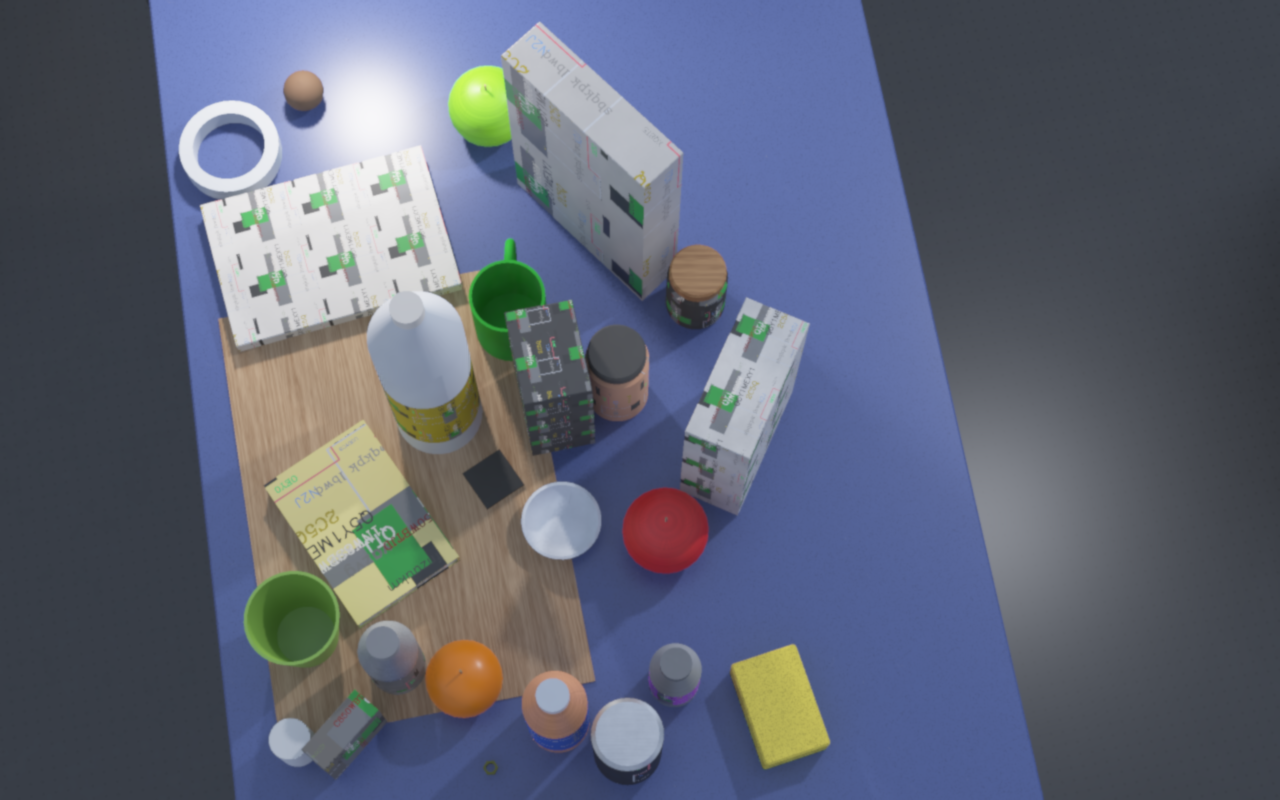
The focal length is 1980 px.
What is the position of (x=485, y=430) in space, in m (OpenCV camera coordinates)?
(-0.157, 0.031, 2.004)

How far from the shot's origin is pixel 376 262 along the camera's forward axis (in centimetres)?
204.1

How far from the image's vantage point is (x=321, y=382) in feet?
6.621

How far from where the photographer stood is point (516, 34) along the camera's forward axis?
2.140m

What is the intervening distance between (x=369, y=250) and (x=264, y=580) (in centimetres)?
35.7

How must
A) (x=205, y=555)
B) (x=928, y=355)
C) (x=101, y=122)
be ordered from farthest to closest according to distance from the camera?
(x=101, y=122), (x=205, y=555), (x=928, y=355)

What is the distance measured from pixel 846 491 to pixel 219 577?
2.070ft

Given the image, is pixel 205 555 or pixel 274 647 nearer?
pixel 274 647

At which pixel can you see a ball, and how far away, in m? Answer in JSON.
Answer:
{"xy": [303, 90], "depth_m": 2.075}

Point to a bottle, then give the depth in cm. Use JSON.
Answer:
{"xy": [556, 711], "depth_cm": 175.9}

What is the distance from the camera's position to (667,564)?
1908mm

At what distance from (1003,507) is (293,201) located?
132.0 centimetres

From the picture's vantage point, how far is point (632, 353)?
189.2 centimetres

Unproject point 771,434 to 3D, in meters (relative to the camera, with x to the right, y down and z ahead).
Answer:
(0.131, 0.034, 1.971)

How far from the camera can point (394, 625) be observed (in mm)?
1843

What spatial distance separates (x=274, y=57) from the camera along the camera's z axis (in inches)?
83.89

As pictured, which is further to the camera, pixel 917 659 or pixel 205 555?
pixel 205 555

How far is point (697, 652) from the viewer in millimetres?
1939

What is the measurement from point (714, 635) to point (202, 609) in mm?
1193
